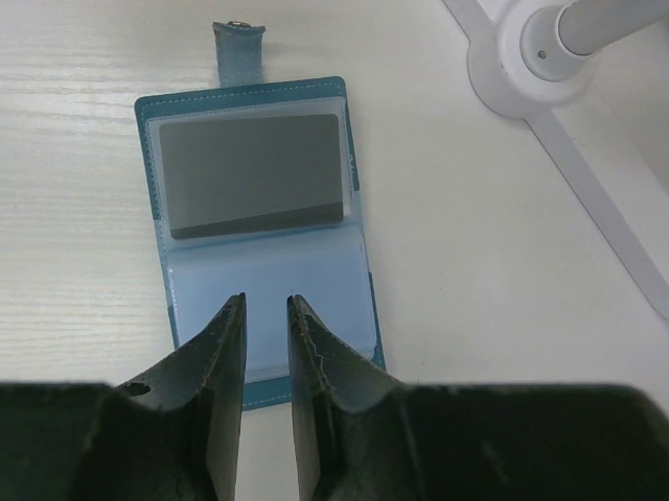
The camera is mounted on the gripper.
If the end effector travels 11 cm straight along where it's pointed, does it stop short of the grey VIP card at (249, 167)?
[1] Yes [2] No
2
